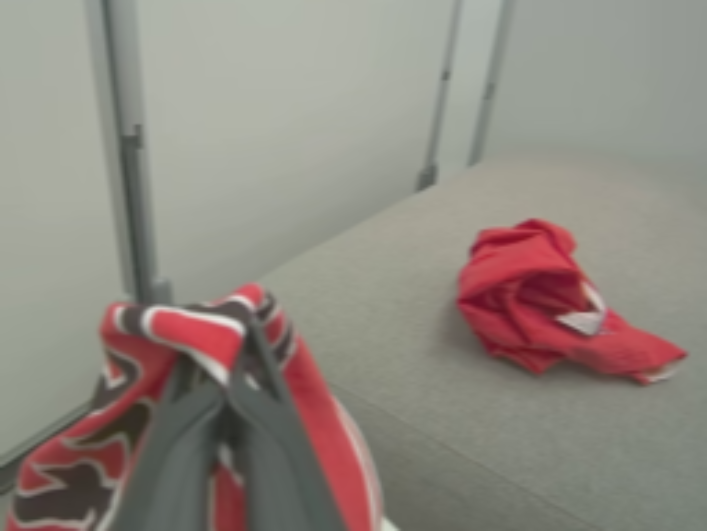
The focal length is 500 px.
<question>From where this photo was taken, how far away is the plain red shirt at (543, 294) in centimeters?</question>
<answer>48.4</answer>
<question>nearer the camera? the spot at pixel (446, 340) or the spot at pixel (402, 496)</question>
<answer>spot at pixel (402, 496)</answer>
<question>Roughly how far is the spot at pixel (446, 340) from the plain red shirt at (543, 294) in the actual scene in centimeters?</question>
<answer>9.6</answer>
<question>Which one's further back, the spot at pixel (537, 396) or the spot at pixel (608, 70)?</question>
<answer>spot at pixel (608, 70)</answer>
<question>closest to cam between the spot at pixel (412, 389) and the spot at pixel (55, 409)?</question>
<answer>spot at pixel (412, 389)</answer>
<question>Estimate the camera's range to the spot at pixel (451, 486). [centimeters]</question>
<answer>42.1</answer>
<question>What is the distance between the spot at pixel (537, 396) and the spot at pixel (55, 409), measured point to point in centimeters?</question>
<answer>66.6</answer>
